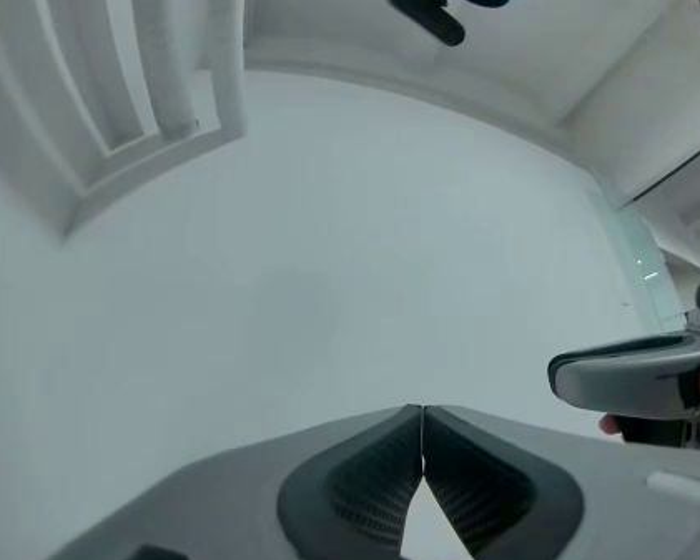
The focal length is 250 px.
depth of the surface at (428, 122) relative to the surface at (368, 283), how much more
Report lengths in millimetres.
358 millimetres.

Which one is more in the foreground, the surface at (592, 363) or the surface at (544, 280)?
The surface at (592, 363).

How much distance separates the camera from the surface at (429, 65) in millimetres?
1483 millimetres.

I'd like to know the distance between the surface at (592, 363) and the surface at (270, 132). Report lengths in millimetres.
1034 millimetres.

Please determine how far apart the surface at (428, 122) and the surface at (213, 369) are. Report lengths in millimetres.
1232 millimetres.

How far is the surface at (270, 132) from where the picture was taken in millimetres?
843 millimetres.

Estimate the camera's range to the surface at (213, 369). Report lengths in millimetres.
538 millimetres.

